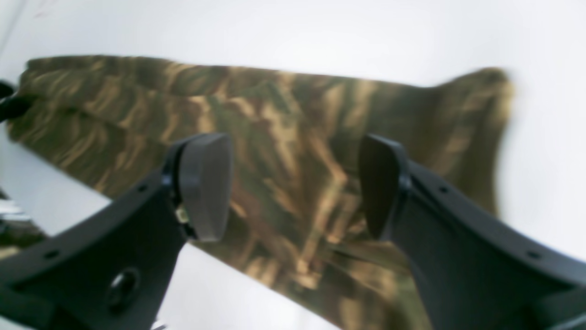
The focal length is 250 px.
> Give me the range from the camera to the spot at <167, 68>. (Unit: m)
0.332m
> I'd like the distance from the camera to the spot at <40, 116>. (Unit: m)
0.396m
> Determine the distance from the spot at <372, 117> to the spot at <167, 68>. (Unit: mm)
273mm
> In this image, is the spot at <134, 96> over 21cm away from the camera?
Yes
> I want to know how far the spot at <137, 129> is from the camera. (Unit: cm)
31.8cm
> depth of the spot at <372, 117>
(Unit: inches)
9.3in
